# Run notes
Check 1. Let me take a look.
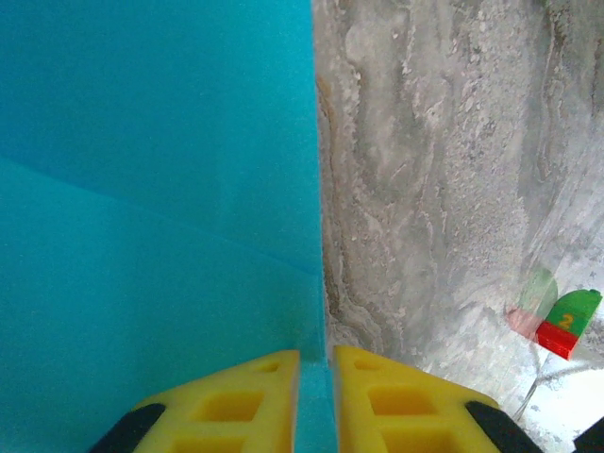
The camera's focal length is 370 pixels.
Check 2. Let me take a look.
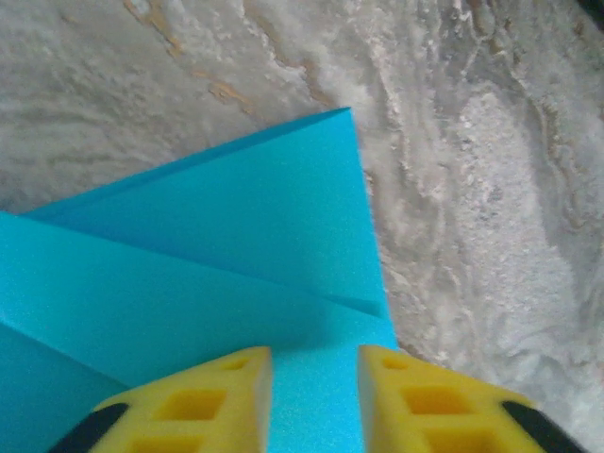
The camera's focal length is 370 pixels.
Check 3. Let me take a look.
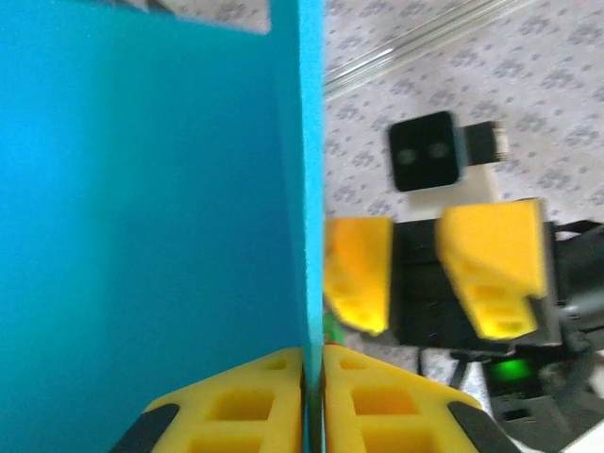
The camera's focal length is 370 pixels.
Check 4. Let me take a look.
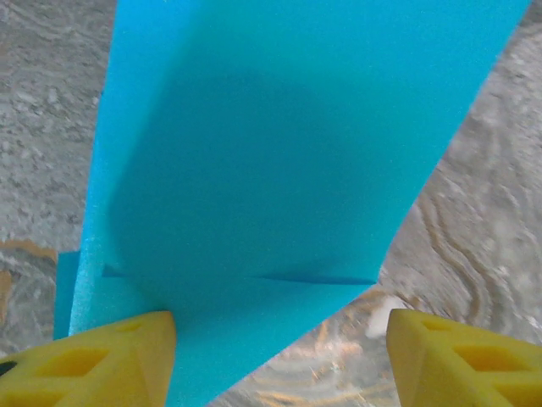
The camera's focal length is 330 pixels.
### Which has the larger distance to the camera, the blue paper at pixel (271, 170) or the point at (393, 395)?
The point at (393, 395)

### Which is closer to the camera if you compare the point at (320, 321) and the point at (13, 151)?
The point at (13, 151)

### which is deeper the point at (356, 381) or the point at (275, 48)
The point at (356, 381)

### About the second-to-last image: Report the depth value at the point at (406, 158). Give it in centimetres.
About 21.4 cm

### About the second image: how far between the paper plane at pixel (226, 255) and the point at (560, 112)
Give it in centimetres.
About 16.0 cm

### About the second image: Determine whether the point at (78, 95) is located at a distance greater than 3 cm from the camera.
Yep

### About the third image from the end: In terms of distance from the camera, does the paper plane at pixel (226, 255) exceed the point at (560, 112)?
Nope

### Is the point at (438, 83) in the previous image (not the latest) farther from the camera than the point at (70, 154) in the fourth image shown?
Yep

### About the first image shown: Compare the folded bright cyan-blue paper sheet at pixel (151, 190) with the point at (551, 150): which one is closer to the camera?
The folded bright cyan-blue paper sheet at pixel (151, 190)

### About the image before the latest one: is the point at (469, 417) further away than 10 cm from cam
Nope

